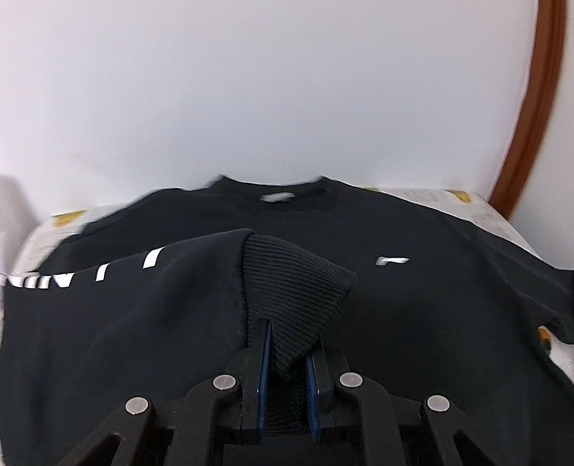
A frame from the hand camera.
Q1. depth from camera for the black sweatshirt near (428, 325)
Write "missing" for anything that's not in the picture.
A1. 249 millimetres

